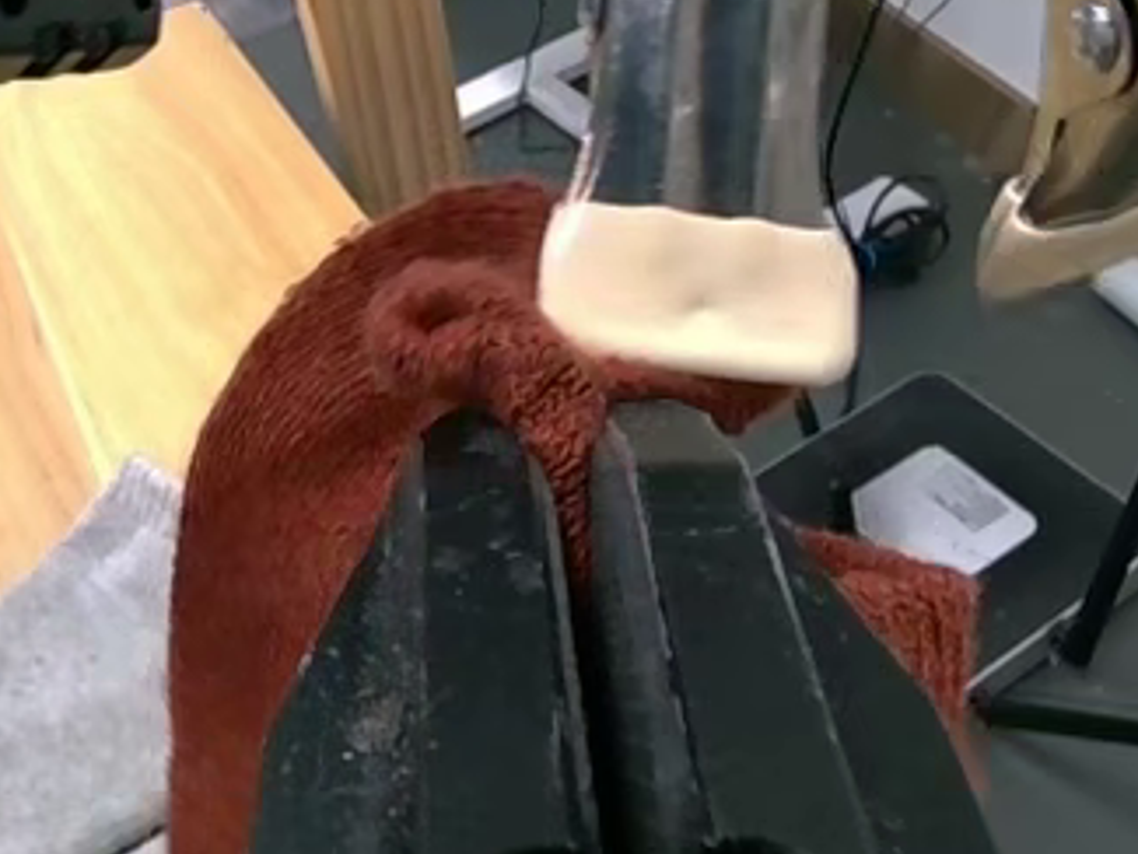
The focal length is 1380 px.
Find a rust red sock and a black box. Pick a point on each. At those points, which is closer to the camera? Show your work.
Rust red sock: pixel (362, 460), depth: about 10.5 cm
Black box: pixel (957, 498), depth: about 102.7 cm
Comparison: 10.5 < 102.7
Answer: rust red sock
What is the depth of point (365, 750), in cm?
6.4
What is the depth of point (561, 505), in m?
0.083
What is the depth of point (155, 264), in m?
0.421
